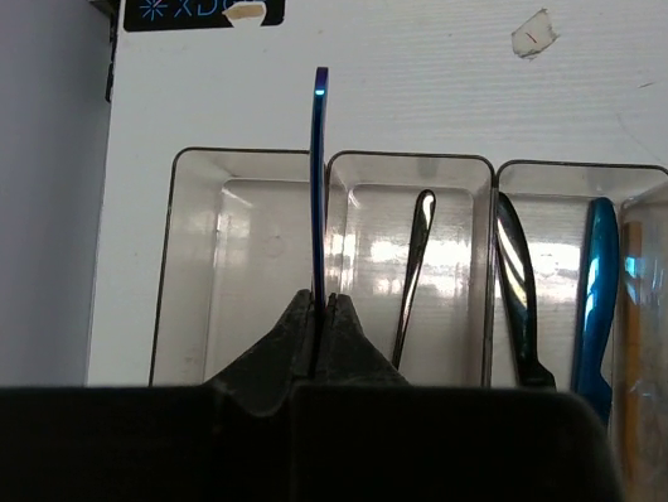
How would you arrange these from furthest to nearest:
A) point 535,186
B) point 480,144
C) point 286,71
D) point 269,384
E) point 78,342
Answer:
point 78,342
point 286,71
point 480,144
point 535,186
point 269,384

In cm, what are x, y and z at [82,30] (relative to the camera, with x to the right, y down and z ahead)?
(-18.1, -15.8, 35.6)

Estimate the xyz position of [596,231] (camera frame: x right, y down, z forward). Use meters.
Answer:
(0.144, -0.011, 0.267)

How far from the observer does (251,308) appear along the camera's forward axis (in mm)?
298

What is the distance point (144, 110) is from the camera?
32.5 centimetres

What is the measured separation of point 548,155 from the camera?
28.1 centimetres

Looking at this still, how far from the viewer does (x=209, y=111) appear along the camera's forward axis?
31.7 cm

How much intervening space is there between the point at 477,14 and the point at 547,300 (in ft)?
0.58

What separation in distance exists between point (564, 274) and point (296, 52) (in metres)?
0.21

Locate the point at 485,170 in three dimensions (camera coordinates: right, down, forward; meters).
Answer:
(0.073, -0.038, 0.235)

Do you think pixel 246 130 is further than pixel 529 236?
Yes

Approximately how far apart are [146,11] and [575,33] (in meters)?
0.27

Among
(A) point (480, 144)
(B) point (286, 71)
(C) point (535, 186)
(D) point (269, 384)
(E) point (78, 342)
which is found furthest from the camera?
(E) point (78, 342)

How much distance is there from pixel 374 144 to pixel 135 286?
0.17 metres

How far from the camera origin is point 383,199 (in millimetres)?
292

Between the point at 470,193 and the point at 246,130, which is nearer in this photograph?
the point at 470,193

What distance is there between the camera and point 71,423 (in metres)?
0.03

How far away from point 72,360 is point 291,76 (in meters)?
0.24

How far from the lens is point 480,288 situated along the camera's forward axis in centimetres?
27.6

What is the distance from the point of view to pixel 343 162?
24.8 cm

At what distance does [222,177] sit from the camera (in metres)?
0.30

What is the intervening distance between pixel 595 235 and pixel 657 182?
0.05 meters

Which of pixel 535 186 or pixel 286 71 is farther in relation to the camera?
pixel 286 71
